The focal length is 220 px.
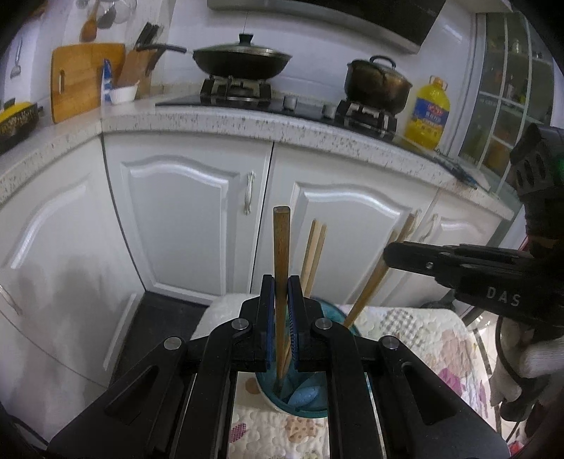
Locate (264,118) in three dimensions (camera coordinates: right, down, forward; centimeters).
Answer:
(-2.7, -20.8, 36.5)

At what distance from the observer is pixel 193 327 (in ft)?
2.448

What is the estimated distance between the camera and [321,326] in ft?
0.248

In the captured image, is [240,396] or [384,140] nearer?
[240,396]

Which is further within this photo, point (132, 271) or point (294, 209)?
point (132, 271)

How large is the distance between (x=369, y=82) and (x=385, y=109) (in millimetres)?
101

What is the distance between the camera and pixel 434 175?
1.338ft

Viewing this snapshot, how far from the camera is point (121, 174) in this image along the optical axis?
45.3cm

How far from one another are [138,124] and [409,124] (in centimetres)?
103.4

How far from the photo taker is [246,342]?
0.074m

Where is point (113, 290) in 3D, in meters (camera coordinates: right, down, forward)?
(-0.544, 0.196, 0.541)

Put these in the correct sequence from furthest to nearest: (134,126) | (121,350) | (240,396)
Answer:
(121,350), (134,126), (240,396)

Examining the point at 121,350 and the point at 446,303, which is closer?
the point at 121,350

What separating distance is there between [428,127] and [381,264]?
922 mm

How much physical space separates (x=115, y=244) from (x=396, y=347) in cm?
74.2

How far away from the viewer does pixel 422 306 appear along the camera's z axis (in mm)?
759

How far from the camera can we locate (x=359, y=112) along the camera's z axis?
24.51 inches

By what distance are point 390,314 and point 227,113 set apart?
50.4 centimetres

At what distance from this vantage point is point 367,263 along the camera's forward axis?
2.053ft

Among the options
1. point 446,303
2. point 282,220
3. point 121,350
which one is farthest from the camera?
point 446,303

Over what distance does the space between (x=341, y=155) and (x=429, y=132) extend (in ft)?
2.177

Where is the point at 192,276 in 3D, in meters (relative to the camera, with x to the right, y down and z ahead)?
(-0.300, 0.160, 0.699)

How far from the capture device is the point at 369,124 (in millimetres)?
595
